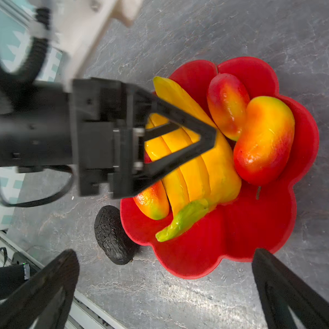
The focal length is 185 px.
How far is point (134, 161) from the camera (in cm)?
11.7
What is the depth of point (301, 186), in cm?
19.9
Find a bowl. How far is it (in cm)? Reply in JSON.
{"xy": [263, 227], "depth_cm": 17.8}
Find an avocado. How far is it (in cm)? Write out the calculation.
Location: (113, 236)
Edge pixels: (99, 210), (128, 262)
Span in pixels = √((128 − 99)² + (262 − 210)²) = 60 px
Actual span ≈ 8.9 cm
Depth = focal length × actual span / span in pixels = 185 × 8.9 / 60 = 27.4 cm
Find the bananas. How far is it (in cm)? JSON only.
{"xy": [196, 178], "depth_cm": 21.8}
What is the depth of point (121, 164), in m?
0.113
